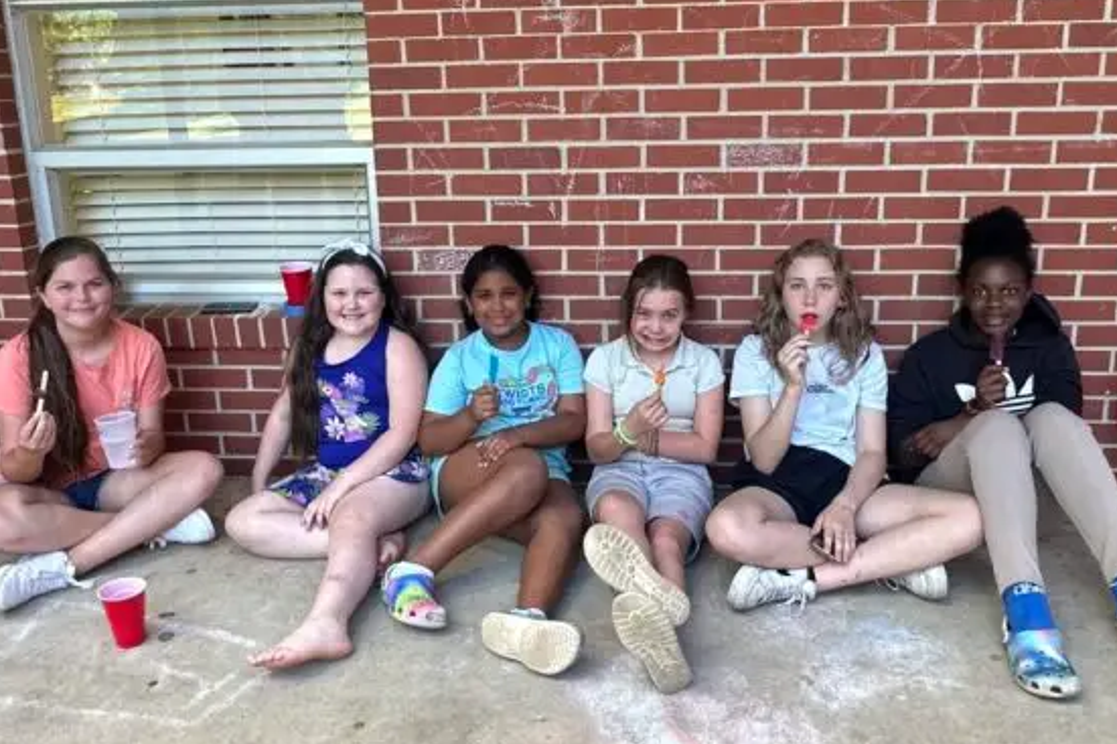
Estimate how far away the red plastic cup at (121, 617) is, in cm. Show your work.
Endpoints: (121, 576), (121, 649)
Physical span: about 18.3 cm
Apparent span = 649 - 576 = 73 px
Focal length: about 1080 px
Distance from the camera = focal length * physical span / apparent span = 1080 * 18.3 / 73 = 270.7 cm
